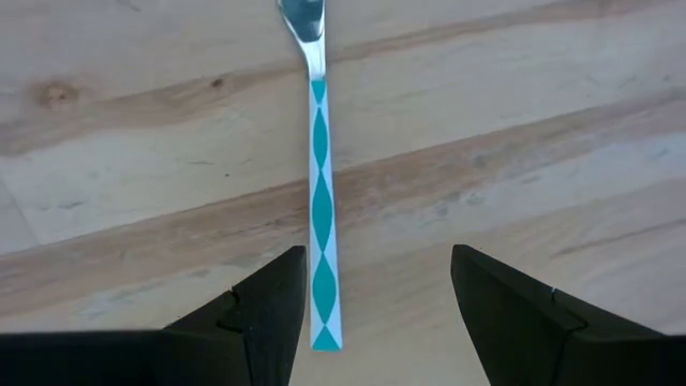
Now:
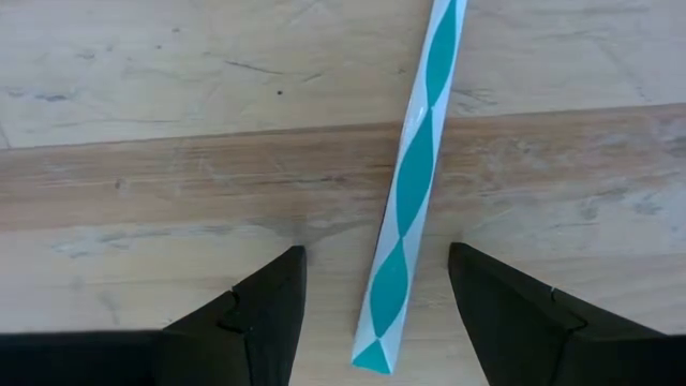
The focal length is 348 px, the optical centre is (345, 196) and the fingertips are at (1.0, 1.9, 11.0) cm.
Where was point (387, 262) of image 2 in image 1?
[318, 270]
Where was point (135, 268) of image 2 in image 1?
[141, 315]
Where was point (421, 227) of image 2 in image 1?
[335, 243]
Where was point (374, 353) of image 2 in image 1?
[325, 337]
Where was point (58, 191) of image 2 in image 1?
[77, 269]
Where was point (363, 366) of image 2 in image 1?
[321, 348]
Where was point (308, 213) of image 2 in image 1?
[260, 249]
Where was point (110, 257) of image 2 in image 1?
[121, 311]
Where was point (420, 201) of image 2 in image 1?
[329, 226]
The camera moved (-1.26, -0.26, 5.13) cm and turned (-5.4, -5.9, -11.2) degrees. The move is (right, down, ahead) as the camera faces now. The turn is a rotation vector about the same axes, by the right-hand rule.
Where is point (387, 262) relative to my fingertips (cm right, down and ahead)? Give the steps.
In image 1: (318, 270)
Lens distortion: small
Corrected for the turn = (318, 270) rotated by (5.4, 5.9, 11.2) degrees = (343, 233)
Parallax in x = 343 - 387 = -44 px
Pixels from centre = 343 - 345 = -2 px
Depth = (focal length * move right - pixels from centre * move ahead) / parallax = (348 * (-1.26) - (-2) * 5.13) / (-44) = (-438.48 - (-10.26)) / (-44) = -428.22 / (-44) = 9.7 cm
Right of the camera = (x - centre x) * depth / focal length = (387 - 345) * 9.7 / 348 = 1.2 cm
Down from the camera = (y - centre y) * depth / focal length = (262 - 196) * 9.7 / 348 = 1.8 cm
From the fingertips = (right, down, depth) - fingertips = (1.2, 1.8, 9.7) - (1.0, 1.9, 11.0) = (0.2, -0.1, -1.3) cm
Between the fingers? yes
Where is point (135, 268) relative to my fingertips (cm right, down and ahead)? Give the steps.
In image 1: (141, 315)
Lens distortion: small
Corrected for the turn = (141, 315) rotated by (5.4, 5.9, 11.2) degrees = (176, 239)
Parallax in x = 176 - 135 = 41 px
Pixels from centre = 176 - 345 = -169 px
Depth = (focal length * move right - pixels from centre * move ahead) / parallax = (348 * (-1.26) - (-169) * 5.13) / 41 = (-438.48 - (-866.97)) / 41 = 428.49 / 41 = 10.5 cm
Right of the camera = (x - centre x) * depth / focal length = (135 - 345) * 10.5 / 348 = -6.3 cm
Down from the camera = (y - centre y) * depth / focal length = (268 - 196) * 10.5 / 348 = 2.2 cm
From the fingertips = (right, down, depth) - fingertips = (-6.3, 2.2, 10.5) - (1.0, 1.9, 11.0) = (-7.3, 0.3, -0.5) cm
Between the fingers? no
